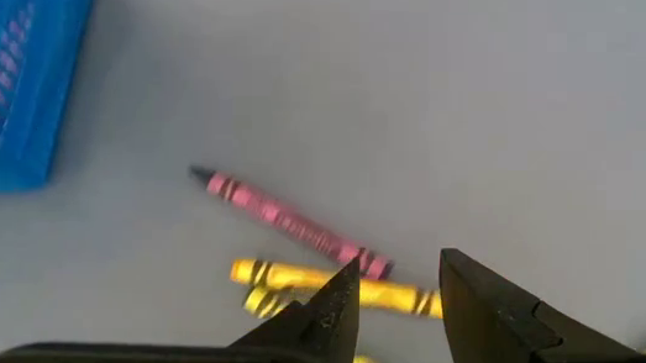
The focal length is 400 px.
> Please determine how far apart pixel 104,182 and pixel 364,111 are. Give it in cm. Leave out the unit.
11.6
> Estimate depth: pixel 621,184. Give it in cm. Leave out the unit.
15.8
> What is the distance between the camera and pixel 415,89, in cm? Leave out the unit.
18.3
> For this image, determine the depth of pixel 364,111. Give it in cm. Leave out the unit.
18.0
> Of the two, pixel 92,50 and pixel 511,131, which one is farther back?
pixel 92,50
